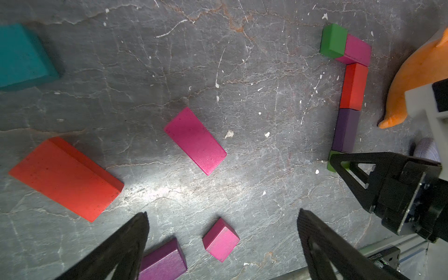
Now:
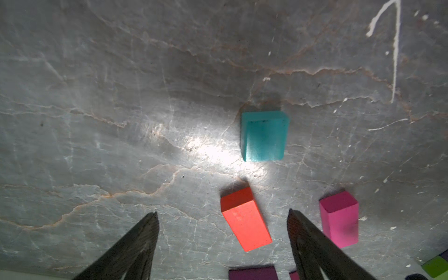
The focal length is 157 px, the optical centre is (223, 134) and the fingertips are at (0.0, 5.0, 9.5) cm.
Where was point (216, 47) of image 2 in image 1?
out of view
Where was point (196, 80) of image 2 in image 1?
out of view
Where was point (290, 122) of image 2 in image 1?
[59, 44]
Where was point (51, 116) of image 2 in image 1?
out of view
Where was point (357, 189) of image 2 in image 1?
[196, 103]
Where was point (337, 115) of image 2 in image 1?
[110, 27]
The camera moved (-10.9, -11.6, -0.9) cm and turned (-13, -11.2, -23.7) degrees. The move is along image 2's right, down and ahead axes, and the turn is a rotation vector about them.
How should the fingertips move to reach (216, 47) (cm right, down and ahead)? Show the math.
Same point in image 1: out of view, so can't triangulate
Depth: about 9.4 cm
Right of the camera: about -0.4 cm
Down from the camera: about -4.9 cm
From the fingertips = (right, down, depth) - fingertips = (-0.4, -4.9, 9.4) - (0.0, 5.0, 9.5) = (-0.4, -9.9, -0.1) cm
Would closing now pinch that exact spot? no
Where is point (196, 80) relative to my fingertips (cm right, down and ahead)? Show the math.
Same point in image 1: out of view, so can't triangulate
Depth: about 10.1 cm
Right of the camera: about -1.7 cm
Down from the camera: about -3.3 cm
From the fingertips = (right, down, depth) - fingertips = (-1.7, -3.3, 10.1) - (0.0, 5.0, 9.5) = (-1.7, -8.3, 0.6) cm
Would closing now pinch that exact spot? no
